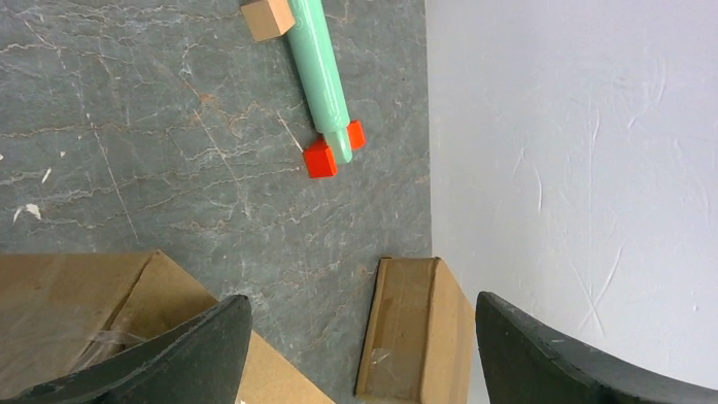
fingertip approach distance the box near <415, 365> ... 12 centimeters
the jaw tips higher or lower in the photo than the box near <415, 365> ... higher
